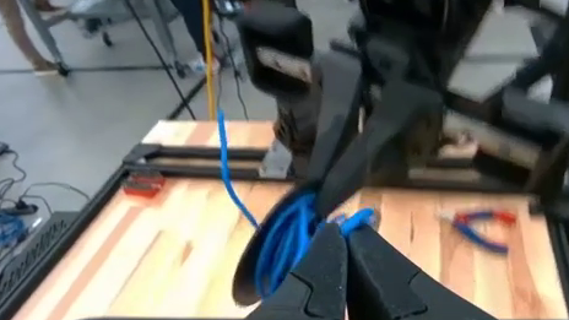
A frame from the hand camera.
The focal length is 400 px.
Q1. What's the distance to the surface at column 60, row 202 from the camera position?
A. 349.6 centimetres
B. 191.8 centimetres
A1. B

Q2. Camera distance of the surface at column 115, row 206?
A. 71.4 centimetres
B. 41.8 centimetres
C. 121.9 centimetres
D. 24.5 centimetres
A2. A

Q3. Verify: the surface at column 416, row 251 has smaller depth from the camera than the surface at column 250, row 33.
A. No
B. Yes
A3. A

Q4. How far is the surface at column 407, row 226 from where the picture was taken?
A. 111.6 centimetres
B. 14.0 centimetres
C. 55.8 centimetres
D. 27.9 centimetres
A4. C

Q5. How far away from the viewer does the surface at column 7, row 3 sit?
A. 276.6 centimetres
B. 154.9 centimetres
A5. A

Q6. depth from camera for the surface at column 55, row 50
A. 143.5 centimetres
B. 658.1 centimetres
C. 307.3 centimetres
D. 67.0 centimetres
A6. C

